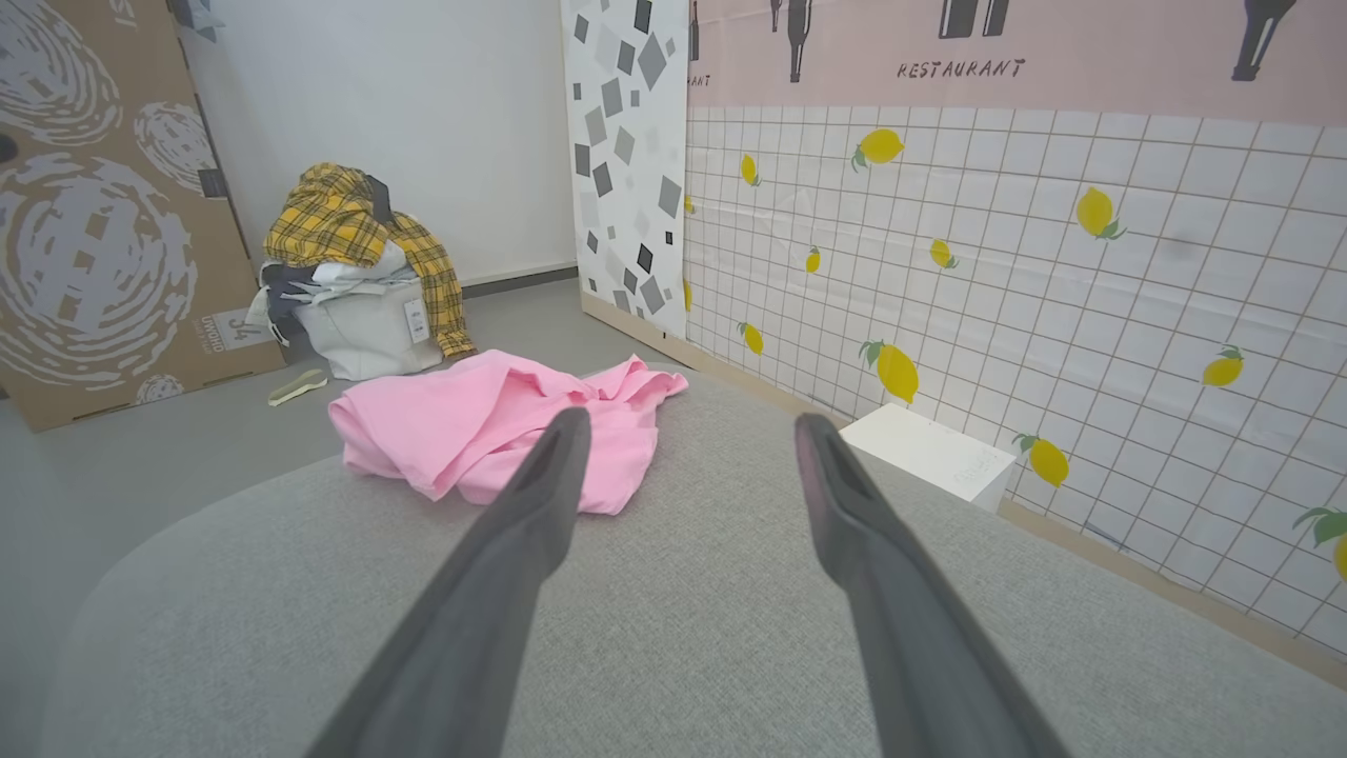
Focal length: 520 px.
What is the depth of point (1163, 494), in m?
0.641
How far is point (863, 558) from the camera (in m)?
0.075
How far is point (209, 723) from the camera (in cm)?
22.6
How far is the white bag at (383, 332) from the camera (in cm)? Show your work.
Physical size ≈ 29.6 cm
Edges: (315, 350), (426, 321)
Size in pixels = √((426 − 315)² + (350 − 321)²) = 115 px
Distance = focal length × physical size ÷ size in pixels = 520 × 29.6 ÷ 115 = 133.8 cm
